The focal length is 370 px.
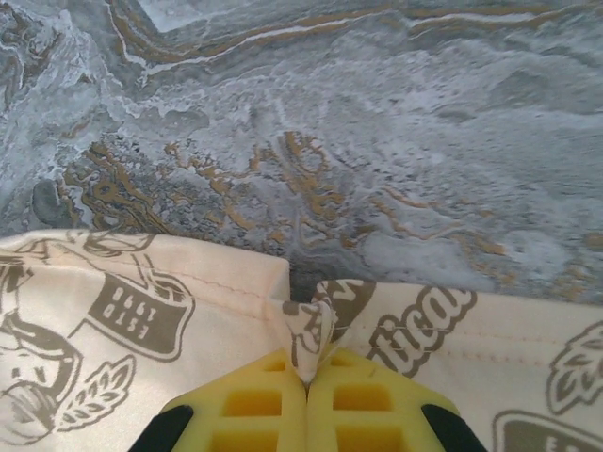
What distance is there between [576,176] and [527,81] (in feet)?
0.101

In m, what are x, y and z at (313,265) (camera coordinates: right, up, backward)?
(0.003, -0.012, -0.112)

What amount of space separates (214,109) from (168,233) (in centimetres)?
4.2

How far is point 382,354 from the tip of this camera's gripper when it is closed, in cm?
2.1

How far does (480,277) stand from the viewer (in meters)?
0.105

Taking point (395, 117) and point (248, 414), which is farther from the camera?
point (395, 117)

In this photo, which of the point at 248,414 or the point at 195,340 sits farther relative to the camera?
the point at 195,340

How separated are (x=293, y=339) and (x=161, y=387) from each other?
4.9 cm

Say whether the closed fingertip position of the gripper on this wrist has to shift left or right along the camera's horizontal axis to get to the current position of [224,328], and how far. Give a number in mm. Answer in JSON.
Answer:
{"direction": "left", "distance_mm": 23}

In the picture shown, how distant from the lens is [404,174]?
109 millimetres

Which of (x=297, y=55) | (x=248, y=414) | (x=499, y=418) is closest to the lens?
(x=248, y=414)

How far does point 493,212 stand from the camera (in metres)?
0.105

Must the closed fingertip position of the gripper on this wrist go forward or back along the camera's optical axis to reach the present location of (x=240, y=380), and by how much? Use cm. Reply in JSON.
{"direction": "back", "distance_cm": 2.0}

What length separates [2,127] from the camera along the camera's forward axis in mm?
128

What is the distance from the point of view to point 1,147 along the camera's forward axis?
0.128 metres

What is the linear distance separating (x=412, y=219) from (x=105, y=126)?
0.342 ft

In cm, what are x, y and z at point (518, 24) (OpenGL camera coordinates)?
(6.3, 5.9, -10.7)

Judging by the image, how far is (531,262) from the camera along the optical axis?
103mm

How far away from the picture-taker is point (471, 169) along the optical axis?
0.107m

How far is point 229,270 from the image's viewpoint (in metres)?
0.103

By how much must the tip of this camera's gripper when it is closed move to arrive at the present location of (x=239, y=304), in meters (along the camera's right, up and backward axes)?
(-0.019, 0.014, -0.009)

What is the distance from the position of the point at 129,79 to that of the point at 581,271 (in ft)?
0.495

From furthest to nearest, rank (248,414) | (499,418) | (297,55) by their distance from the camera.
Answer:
(297,55), (499,418), (248,414)

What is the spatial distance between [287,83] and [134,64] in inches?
2.10

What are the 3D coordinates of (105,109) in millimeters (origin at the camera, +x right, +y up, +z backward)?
(-66, 39, -123)

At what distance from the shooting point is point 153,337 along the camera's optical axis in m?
0.106

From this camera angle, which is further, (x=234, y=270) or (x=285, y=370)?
(x=234, y=270)
